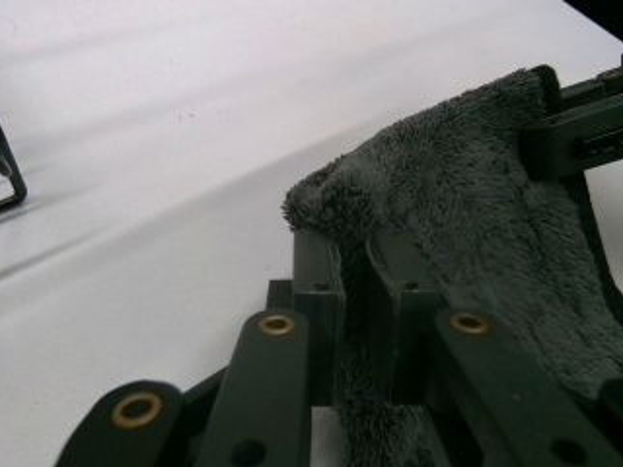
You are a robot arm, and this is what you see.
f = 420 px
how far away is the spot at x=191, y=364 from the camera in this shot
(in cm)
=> 14.4 centimeters
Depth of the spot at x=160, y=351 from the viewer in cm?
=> 14.4 centimeters
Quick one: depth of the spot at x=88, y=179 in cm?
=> 17.3 centimeters
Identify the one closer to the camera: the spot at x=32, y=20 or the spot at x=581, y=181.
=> the spot at x=581, y=181
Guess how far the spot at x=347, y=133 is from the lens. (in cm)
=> 23.2 centimeters
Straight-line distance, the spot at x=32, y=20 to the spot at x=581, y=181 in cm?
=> 27.4 centimeters
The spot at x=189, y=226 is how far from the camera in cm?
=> 17.4 centimeters
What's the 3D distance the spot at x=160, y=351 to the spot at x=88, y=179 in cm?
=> 8.0 centimeters
